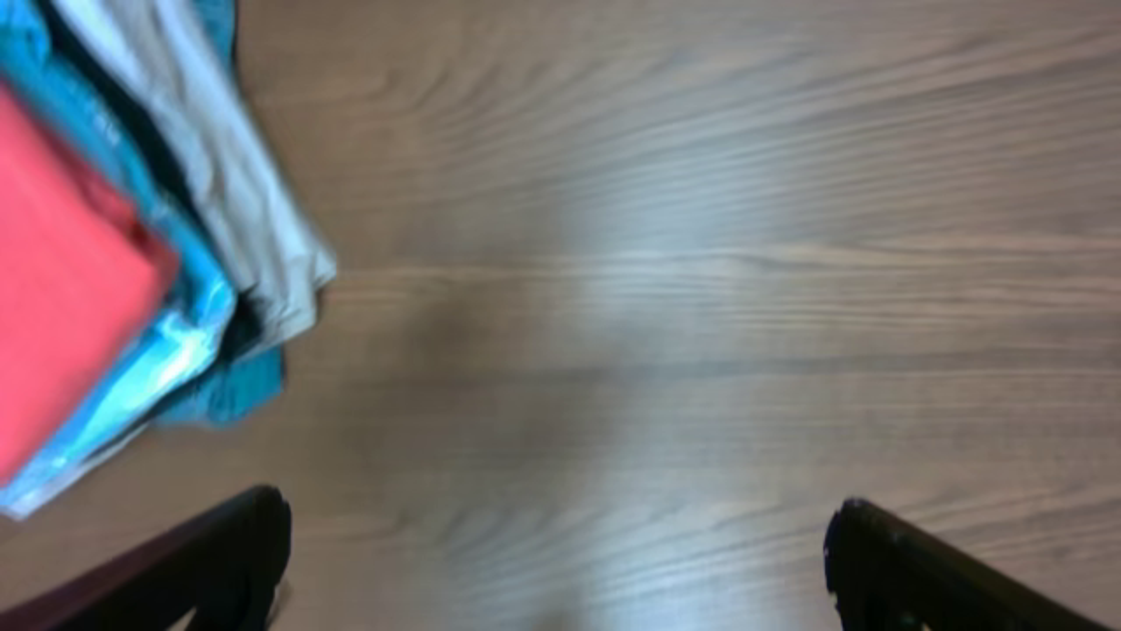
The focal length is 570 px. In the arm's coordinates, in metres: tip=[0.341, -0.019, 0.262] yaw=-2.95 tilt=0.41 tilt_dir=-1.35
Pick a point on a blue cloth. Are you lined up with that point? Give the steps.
Blue cloth: pixel (172, 351)
Where the gripper would land: (566, 351)
Gap right in the image: about -0.188 m
Gap up in the image: about 0.009 m
Image right, in the arm's axes = (cos(yaw), sin(yaw)) = (cos(-2.95), sin(-2.95)) = (-0.982, -0.190)
Image up, in the arm's axes = (-sin(yaw), cos(yaw)) = (0.190, -0.982)
Move = gap right * image right + gap up * image up = -0.188 * (-0.982, -0.190) + 0.009 * (0.190, -0.982) = (0.186, 0.027) m
Goal = tip + move = (0.341, -0.019) + (0.186, 0.027) = (0.527, 0.008) m
Length of the move = sqrt(0.186^2 + 0.027^2) = 0.188 m
Lined up (within 0.02 m)? 0.188 >= 0.02, so no
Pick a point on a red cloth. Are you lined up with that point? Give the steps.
Red cloth: pixel (88, 269)
Where the gripper would land: (566, 351)
Gap right in the image: about -0.187 m
Gap up in the image: about 0.045 m
Image right, in the arm's axes = (cos(yaw), sin(yaw)) = (cos(-2.95), sin(-2.95)) = (-0.982, -0.190)
Image up, in the arm's axes = (-sin(yaw), cos(yaw)) = (0.190, -0.982)
Move = gap right * image right + gap up * image up = -0.187 * (-0.982, -0.190) + 0.045 * (0.190, -0.982) = (0.192, -0.009) m
Goal = tip + move = (0.341, -0.019) + (0.192, -0.009) = (0.533, -0.028) m
Length of the move = sqrt(0.192^2 + (-0.009)^2) = 0.192 m
Lined up (within 0.02 m)? 0.192 >= 0.02, so no
